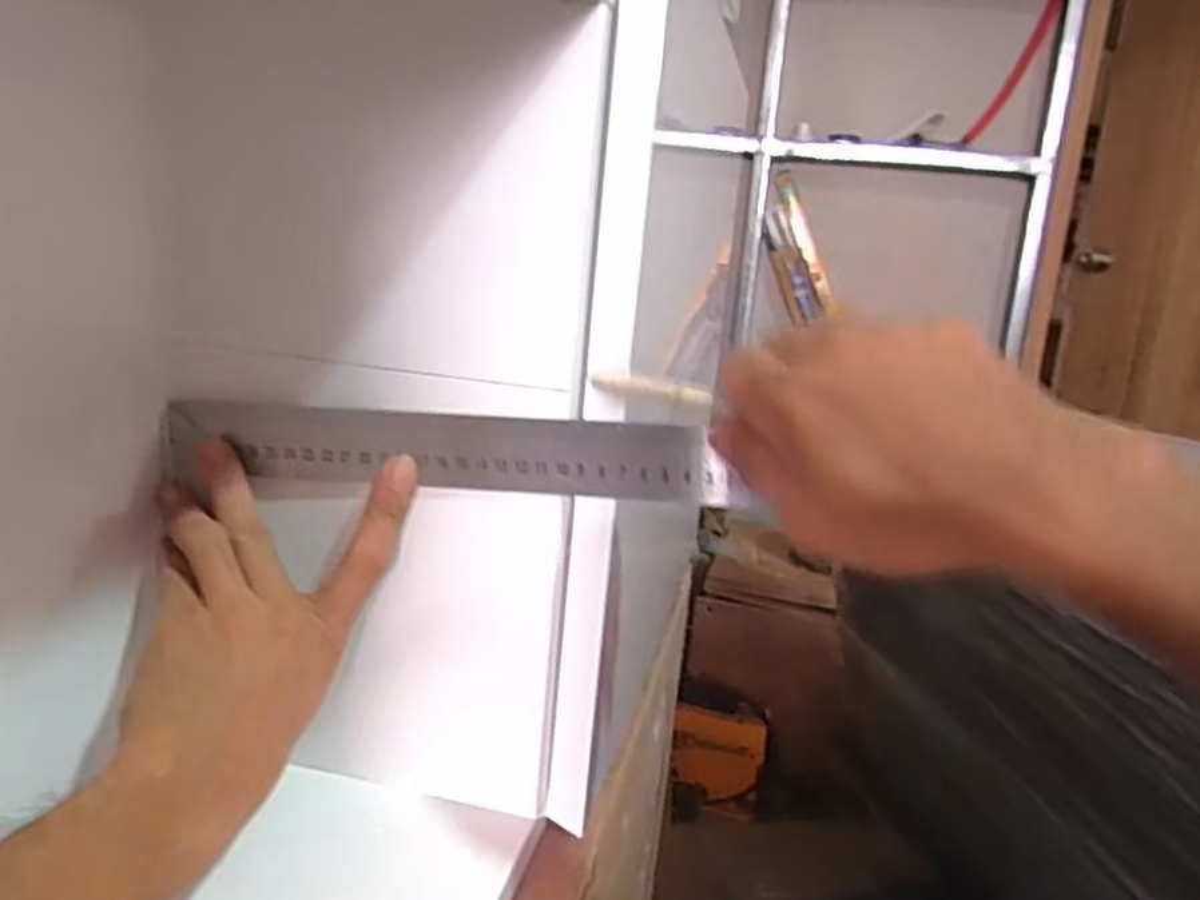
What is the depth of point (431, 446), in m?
0.428
